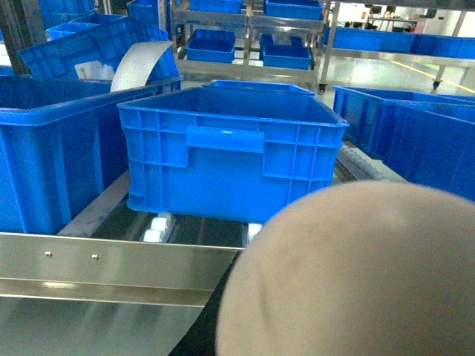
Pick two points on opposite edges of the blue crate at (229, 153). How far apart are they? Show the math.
Actual span: about 29.2 cm
Endpoints: (128, 147), (335, 161)
Span in the image = sqrt((335 - 128)^2 + (161 - 147)^2) = 207 px
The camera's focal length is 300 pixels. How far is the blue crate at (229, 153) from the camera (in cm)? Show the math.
Depth = focal length * actual span / span in the image = 300 * 29.2 / 207 = 42.3 cm
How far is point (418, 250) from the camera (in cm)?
6.7
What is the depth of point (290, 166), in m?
0.415
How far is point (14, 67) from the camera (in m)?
0.933
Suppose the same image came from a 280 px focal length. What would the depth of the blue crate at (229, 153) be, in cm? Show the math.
Depth = focal length * actual span / span in the image = 280 * 29.2 / 207 = 39.5 cm
